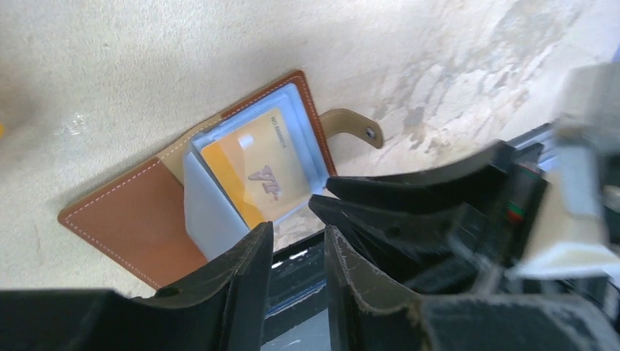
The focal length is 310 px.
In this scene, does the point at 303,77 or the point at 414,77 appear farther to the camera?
the point at 414,77

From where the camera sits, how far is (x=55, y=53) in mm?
134

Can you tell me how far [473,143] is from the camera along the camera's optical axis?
36.9 cm

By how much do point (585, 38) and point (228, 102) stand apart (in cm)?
44.7

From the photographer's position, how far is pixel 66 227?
0.567ft

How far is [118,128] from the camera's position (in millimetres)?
162

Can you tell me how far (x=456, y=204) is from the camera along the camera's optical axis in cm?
16.6

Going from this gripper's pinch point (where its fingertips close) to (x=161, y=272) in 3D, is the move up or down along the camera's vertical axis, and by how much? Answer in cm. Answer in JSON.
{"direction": "down", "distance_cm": 4.2}

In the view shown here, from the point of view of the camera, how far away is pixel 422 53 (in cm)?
24.8

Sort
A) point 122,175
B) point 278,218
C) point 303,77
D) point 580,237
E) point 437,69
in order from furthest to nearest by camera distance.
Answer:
point 437,69 > point 278,218 > point 303,77 > point 122,175 > point 580,237

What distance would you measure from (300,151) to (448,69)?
15.9 centimetres

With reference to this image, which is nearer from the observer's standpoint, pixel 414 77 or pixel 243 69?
pixel 243 69

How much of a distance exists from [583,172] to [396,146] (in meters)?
0.208

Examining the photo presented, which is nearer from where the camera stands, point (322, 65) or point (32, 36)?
point (32, 36)

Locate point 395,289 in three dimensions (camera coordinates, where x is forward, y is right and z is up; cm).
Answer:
(7.4, 1.9, -2.7)

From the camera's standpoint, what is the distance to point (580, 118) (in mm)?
88

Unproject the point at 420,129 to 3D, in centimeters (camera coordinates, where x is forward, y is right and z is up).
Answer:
(29.9, 10.1, 4.7)

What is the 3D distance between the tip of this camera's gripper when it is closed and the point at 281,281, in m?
0.171

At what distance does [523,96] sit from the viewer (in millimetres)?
374

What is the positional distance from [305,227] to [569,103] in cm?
22.0

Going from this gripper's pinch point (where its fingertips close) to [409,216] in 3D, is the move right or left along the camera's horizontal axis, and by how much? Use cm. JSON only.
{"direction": "right", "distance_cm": 5.6}

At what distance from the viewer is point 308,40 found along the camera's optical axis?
0.192 m

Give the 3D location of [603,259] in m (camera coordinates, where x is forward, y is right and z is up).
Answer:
(0.102, 0.095, -0.027)

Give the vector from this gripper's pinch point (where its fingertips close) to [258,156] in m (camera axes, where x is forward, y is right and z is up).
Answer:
(0.056, -0.029, 0.039)

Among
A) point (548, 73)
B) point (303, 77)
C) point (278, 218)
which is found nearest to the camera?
point (303, 77)

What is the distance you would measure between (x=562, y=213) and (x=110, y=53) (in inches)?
7.90

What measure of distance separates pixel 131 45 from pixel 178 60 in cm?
2.1
